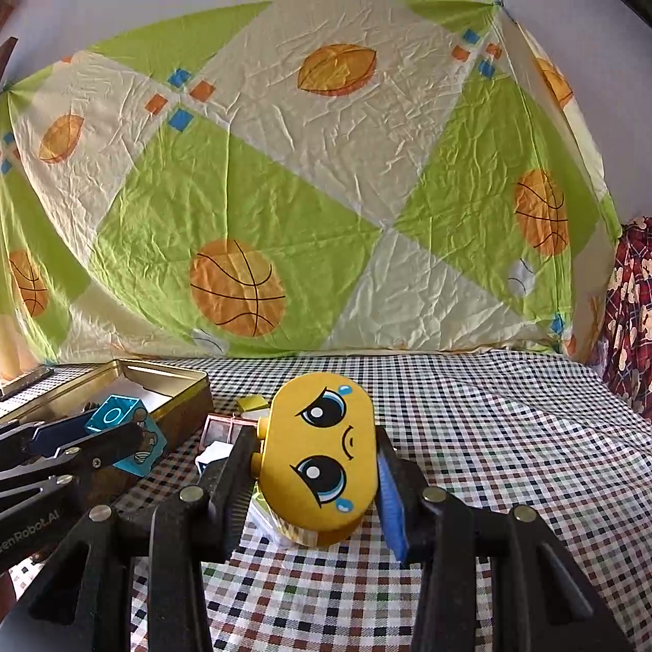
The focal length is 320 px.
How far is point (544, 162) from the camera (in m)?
0.371
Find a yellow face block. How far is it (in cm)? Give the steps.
Location: (319, 456)
Edge pixels: (261, 458), (376, 458)
Size in pixels = 376 − 261 = 115 px
Physical size ≈ 3.8 cm
Depth = focal length × physical size / size in pixels = 320 × 3.8 / 115 = 10.6 cm
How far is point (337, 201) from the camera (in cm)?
43.2
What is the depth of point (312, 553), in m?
0.176
